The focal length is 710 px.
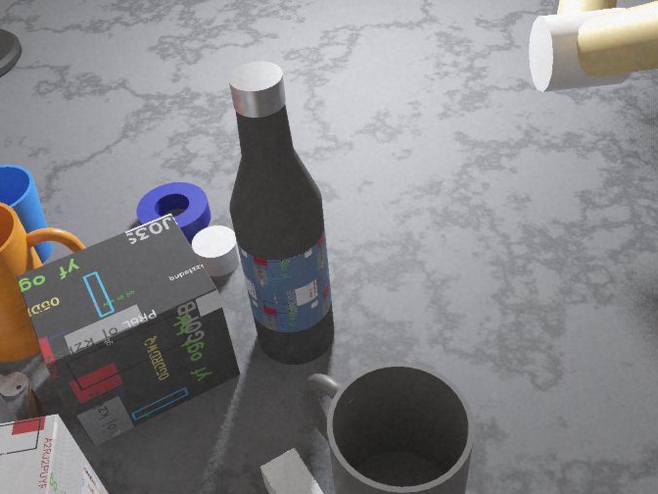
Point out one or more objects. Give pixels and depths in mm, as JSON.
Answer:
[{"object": "cylinder", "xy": [216, 250], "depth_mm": 589}, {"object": "key", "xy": [9, 382], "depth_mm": 533}, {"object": "box", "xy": [129, 327], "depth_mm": 440}]

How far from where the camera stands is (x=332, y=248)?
61.5cm

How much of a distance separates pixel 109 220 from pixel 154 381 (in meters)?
0.23

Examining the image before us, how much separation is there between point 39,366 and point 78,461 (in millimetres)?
244

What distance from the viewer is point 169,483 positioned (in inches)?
18.55

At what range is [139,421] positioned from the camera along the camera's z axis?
502mm

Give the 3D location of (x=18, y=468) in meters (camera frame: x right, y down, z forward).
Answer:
(-0.130, 0.092, 0.292)

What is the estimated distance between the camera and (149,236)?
1.629ft

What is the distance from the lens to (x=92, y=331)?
1.442ft

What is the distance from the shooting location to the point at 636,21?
0.47m

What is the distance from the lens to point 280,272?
459 mm

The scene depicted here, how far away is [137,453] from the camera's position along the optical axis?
48.8 cm

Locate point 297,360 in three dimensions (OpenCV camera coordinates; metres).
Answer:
(-0.024, 0.084, 0.528)

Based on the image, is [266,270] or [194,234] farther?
[194,234]

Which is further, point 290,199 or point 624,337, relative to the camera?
point 624,337

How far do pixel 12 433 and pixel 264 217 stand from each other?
0.616 feet

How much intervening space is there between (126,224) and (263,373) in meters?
0.22

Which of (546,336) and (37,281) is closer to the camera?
(37,281)
